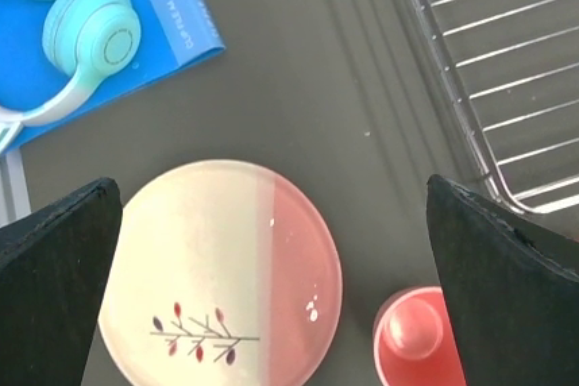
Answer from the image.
(1) Side of the cup at (x=417, y=363) with respect to the end effector: left or right?
Solution: right
(2) Depth to the cup at (x=417, y=363), please. (Unit: cm) Leave out the unit.
Solution: 40.3
(3) How far in front of the end effector tip, along its axis, is the cream-and-pink plate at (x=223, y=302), in cm? Leave out the unit.
Solution: 8.7
(4) How far must the arm move sideways so the gripper is aligned with the cream-and-pink plate, in cm? Leave out the unit. Use signs: + is right.
Solution: -3.8
